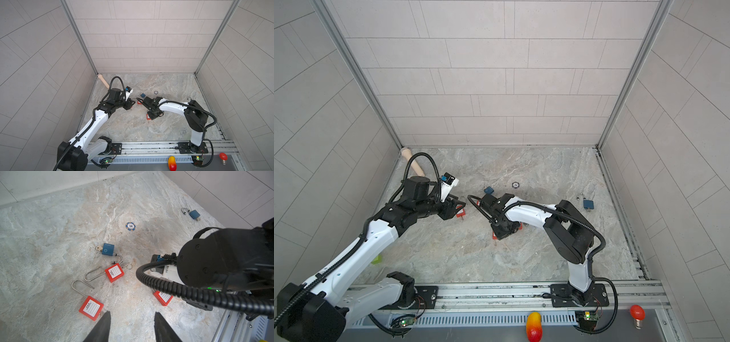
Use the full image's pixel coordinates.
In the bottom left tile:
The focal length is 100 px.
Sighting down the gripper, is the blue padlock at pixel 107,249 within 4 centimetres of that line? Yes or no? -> no
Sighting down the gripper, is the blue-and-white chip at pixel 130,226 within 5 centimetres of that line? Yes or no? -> yes
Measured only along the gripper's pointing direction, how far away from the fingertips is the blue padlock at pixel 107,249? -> around 23.2 centimetres
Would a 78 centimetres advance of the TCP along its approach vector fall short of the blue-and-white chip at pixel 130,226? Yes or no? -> no
